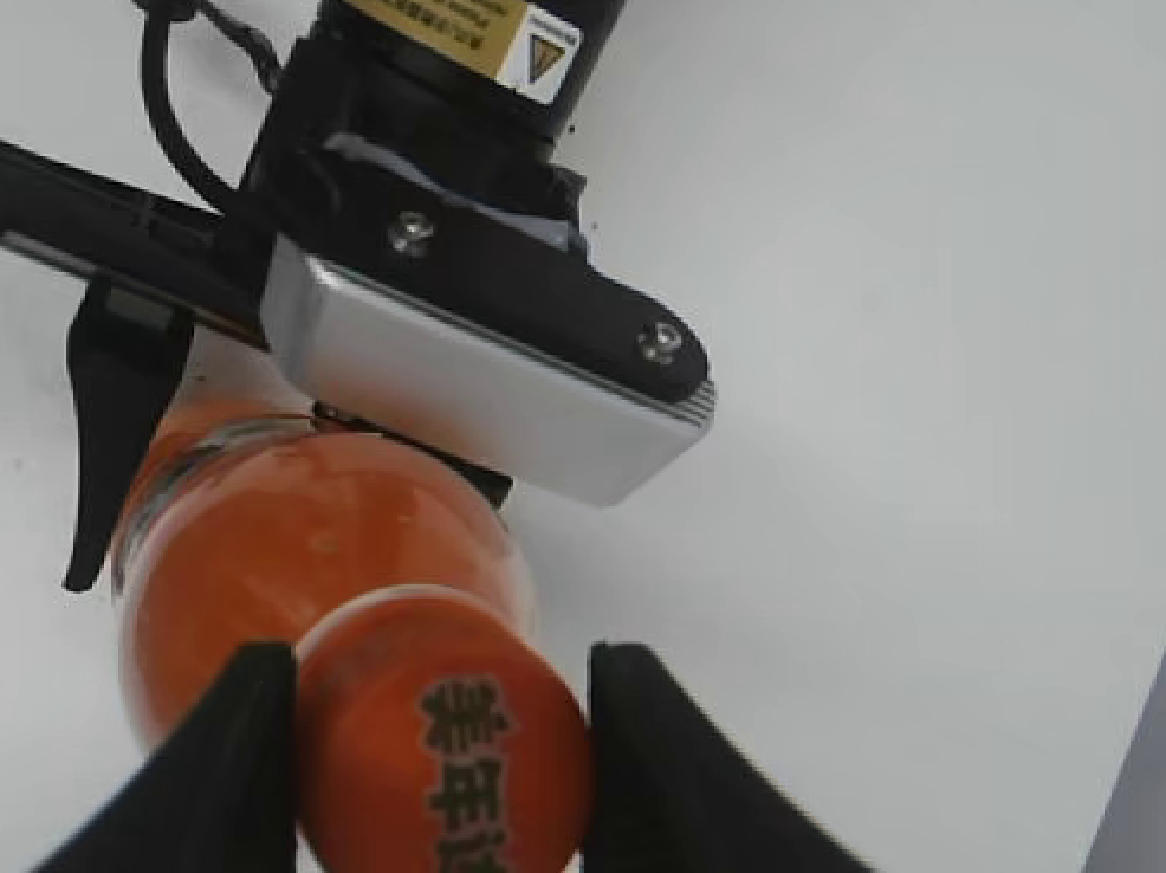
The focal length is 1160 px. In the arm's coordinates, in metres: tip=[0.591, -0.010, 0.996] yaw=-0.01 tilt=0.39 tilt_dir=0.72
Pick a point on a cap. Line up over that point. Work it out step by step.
Cap: pixel (438, 781)
Spot straight below the gripper: (446, 733)
Error right in the picture: about -0.006 m
Error up in the picture: about 0.003 m
Picture right, in the arm's axes = (cos(yaw), sin(yaw)) = (cos(-0.01), sin(-0.01)) = (1.000, -0.010)
Picture up, in the arm's axes = (-sin(yaw), cos(yaw)) = (0.010, 1.000)
Move = error right * picture right + error up * picture up = -0.006 * (1.000, -0.010) + 0.003 * (0.010, 1.000) = (-0.006, 0.003) m
Goal = tip + move = (0.591, -0.010) + (-0.006, 0.003) = (0.585, -0.007) m
Distance to move = sqrt((-0.006)^2 + 0.003^2) = 0.007 m
Lined up already (within 0.02 m)? 0.007 < 0.02, so yes
